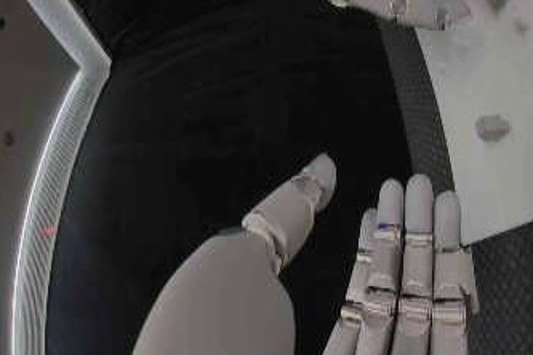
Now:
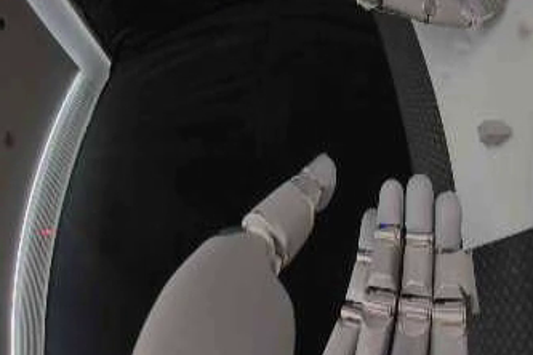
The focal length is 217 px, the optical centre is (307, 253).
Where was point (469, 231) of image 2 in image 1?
[468, 229]
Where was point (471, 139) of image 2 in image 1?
[469, 136]
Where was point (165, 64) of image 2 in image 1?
[165, 65]
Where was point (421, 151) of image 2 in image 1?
[421, 148]
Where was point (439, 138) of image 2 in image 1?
[438, 135]
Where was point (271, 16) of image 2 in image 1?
[271, 16]
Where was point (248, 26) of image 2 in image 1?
[248, 26]
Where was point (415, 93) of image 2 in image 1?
[414, 91]
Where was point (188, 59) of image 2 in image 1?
[188, 60]
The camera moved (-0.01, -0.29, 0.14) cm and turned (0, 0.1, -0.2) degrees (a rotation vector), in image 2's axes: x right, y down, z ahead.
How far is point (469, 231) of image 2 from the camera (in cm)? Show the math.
Match in image 1: (468, 229)
Lens distortion: too large to triangulate
Estimated depth ≈ 18.3 cm
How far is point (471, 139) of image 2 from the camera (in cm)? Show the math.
Match in image 1: (469, 136)
Lens distortion: too large to triangulate
Estimated depth ≈ 16.3 cm
